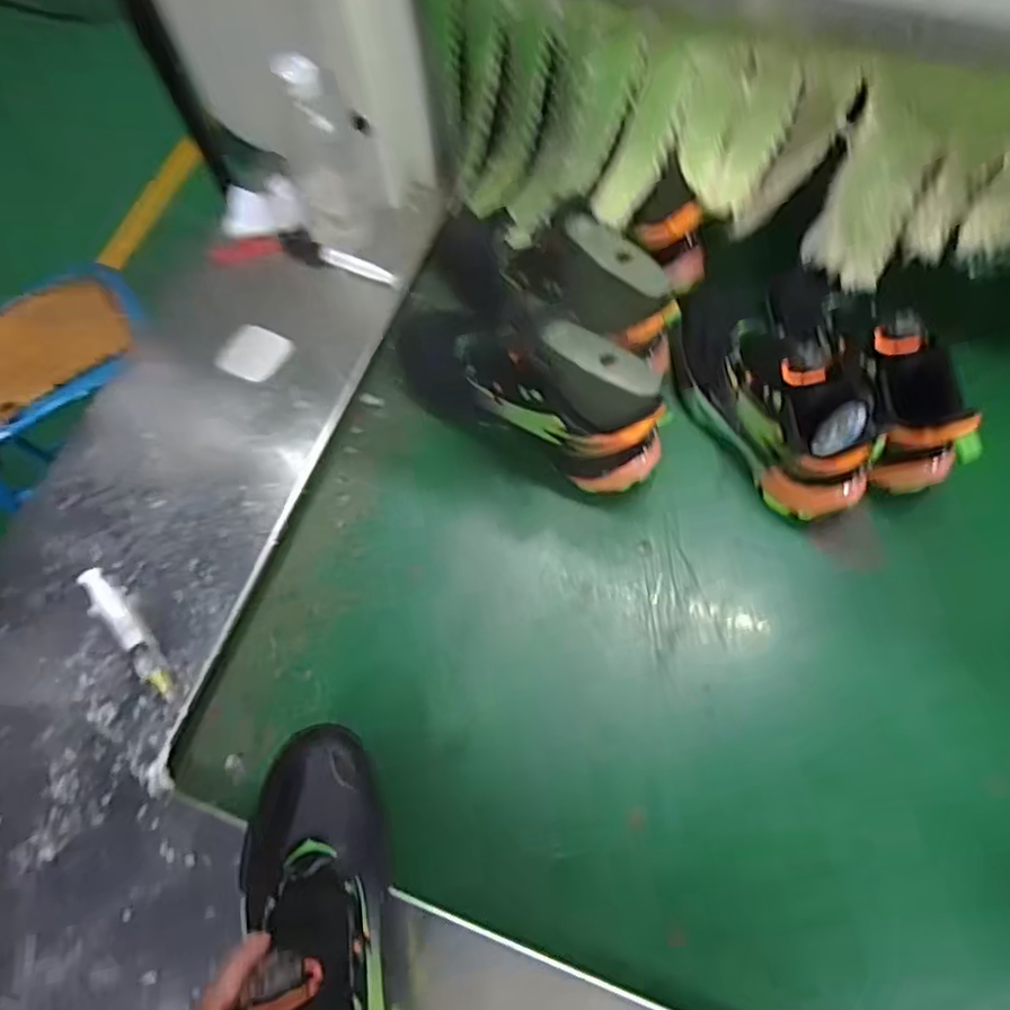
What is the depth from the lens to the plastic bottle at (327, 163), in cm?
67.2
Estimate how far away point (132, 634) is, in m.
0.572
